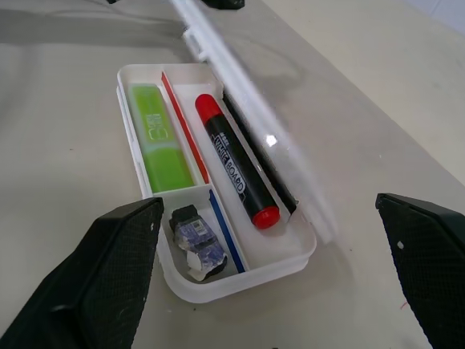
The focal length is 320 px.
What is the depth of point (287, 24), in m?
0.42
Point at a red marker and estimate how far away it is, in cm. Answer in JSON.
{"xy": [261, 208], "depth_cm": 19.0}
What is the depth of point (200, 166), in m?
0.21
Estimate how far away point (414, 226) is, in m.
0.08
